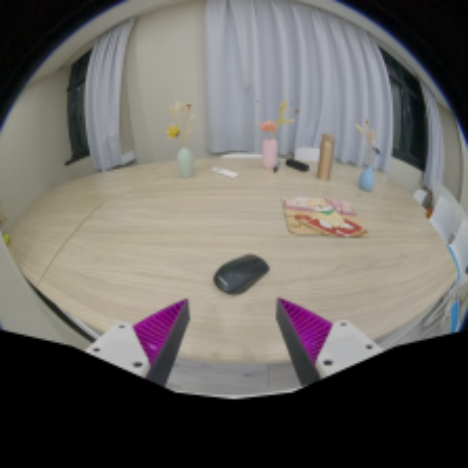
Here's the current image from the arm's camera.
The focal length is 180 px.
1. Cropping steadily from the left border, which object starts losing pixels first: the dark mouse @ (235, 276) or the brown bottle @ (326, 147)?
the dark mouse
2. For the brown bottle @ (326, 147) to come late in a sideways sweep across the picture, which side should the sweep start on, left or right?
left
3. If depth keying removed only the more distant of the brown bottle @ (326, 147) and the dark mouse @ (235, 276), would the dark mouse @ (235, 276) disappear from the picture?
no
